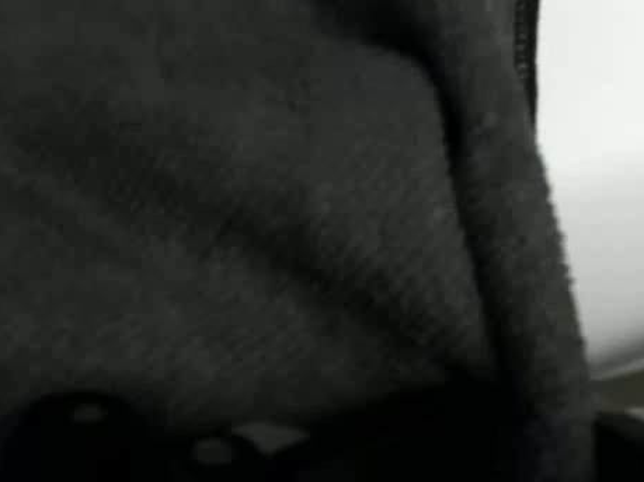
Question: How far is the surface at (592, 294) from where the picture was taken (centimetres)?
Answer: 24.3 centimetres

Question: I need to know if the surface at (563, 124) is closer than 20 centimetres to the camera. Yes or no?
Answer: No

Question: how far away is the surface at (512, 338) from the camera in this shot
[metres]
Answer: 0.148 metres

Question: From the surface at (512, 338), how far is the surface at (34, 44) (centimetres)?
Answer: 9.6 centimetres

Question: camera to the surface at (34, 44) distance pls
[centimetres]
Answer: 17.9 centimetres

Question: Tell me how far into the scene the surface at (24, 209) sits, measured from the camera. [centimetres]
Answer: 16.4 centimetres

